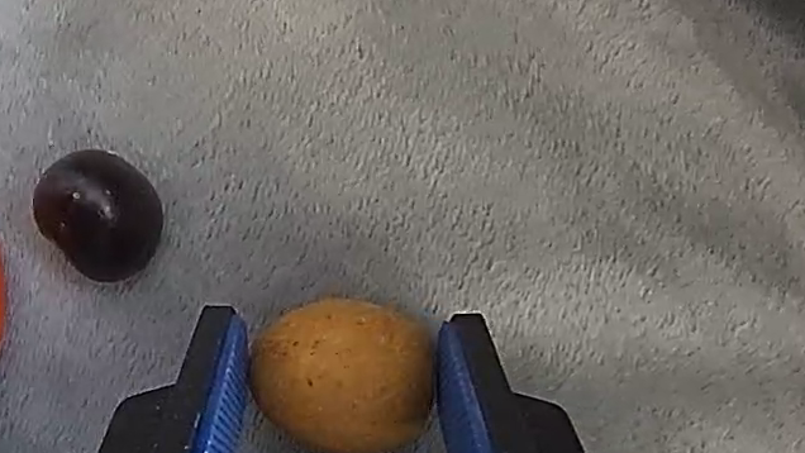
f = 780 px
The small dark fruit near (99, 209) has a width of 2.3 cm.
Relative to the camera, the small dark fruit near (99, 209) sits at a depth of 12.1 cm.
